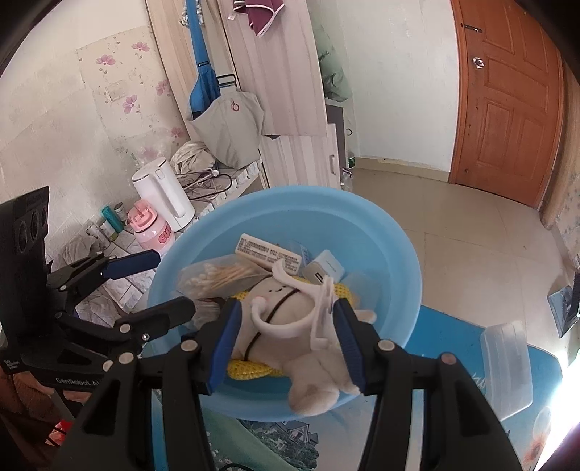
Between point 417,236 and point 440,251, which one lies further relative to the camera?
point 417,236

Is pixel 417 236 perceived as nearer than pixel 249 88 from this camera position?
No

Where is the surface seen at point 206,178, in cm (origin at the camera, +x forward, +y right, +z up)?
(81.8, -32.0, 26.5)

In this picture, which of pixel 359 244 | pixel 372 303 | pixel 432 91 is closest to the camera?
pixel 372 303

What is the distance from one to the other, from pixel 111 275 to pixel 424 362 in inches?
8.89

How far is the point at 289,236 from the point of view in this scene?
0.285 m

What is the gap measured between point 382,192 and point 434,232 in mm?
413

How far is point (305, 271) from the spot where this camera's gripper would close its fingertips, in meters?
0.105

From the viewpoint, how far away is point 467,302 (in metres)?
0.670

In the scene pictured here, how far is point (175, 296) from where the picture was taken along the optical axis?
186 mm

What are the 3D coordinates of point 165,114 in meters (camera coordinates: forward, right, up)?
(0.818, -0.582, 0.626)

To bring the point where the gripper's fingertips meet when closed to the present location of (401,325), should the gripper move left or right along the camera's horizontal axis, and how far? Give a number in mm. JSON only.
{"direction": "right", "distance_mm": 76}

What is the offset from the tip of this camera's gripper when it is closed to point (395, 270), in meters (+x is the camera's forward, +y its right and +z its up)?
(0.047, 0.093, 0.014)

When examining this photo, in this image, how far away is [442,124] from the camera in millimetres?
963

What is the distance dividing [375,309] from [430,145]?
1.429 meters

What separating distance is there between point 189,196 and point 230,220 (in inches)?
23.29

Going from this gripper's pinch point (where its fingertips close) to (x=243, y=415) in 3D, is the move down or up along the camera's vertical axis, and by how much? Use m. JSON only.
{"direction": "down", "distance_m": 0.066}

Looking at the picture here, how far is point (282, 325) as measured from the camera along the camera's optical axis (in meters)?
0.118

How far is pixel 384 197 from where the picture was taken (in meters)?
1.201

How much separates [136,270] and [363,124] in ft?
4.834

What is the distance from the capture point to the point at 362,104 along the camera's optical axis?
1127mm

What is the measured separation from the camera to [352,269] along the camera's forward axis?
24.5 centimetres

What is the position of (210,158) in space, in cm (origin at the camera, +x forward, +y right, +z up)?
(84.6, -32.1, 36.0)

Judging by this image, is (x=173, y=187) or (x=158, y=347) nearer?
(x=158, y=347)

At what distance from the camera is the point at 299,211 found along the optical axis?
27.3cm

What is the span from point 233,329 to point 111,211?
93.1 cm

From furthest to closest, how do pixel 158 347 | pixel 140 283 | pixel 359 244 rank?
1. pixel 140 283
2. pixel 359 244
3. pixel 158 347
